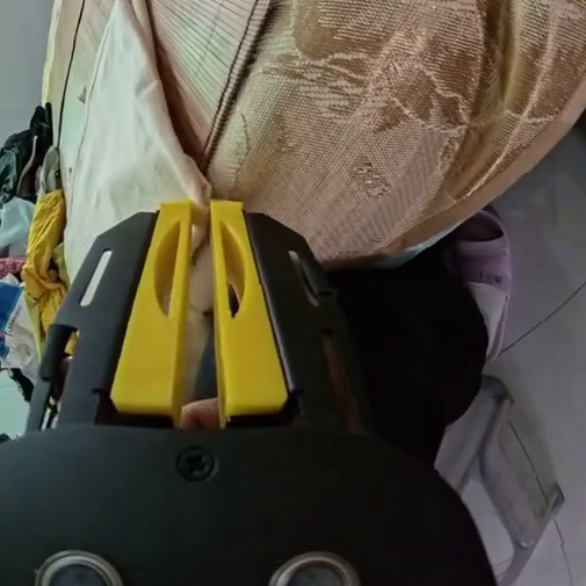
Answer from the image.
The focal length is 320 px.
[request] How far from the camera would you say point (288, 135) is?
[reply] 7.3 inches
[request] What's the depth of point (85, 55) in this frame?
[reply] 20.6 inches
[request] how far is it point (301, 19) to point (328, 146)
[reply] 3.0 inches
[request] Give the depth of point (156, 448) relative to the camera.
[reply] 2.0 inches
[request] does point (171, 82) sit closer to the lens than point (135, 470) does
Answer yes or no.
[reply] no
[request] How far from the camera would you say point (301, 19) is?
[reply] 5.4 inches
